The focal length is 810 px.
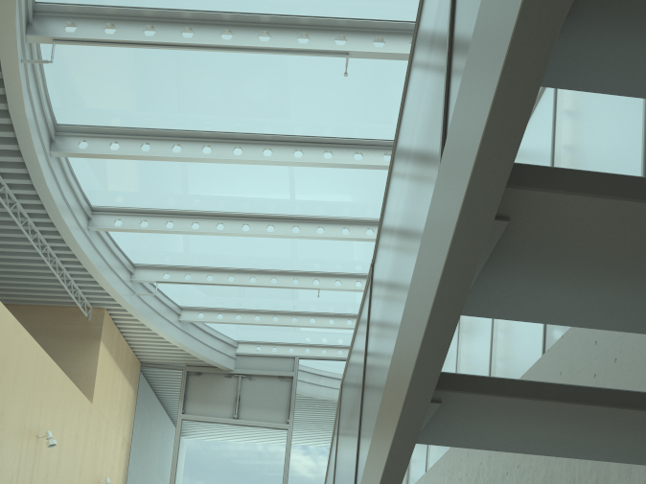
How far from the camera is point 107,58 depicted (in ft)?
25.2

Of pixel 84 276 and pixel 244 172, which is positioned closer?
pixel 244 172

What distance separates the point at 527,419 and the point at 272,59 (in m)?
6.28

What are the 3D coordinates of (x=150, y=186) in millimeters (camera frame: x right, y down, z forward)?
(-1922, -575, 9725)

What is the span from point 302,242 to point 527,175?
979cm

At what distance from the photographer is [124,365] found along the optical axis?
13.4 metres

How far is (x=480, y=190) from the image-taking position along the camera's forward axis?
3.75ft

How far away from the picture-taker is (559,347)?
18.8 feet

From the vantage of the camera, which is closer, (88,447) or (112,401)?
(88,447)

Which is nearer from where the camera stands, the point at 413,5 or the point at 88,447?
the point at 413,5

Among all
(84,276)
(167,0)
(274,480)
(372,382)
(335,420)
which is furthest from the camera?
(274,480)

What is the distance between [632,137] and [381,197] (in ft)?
15.8

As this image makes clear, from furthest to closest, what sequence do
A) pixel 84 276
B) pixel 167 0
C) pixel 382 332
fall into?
pixel 84 276
pixel 167 0
pixel 382 332

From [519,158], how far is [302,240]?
141 inches

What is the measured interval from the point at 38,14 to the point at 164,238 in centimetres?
414

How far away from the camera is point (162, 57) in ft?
25.1

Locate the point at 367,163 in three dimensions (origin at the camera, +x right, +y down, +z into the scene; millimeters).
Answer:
(446, -736, 8763)

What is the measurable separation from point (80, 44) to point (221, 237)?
406 cm

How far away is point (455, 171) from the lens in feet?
4.13

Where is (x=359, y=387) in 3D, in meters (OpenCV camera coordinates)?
(0.14, 0.52, 3.00)

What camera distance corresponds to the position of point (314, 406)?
1457 centimetres

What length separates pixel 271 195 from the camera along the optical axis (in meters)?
9.85

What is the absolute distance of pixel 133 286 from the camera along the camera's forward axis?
466 inches
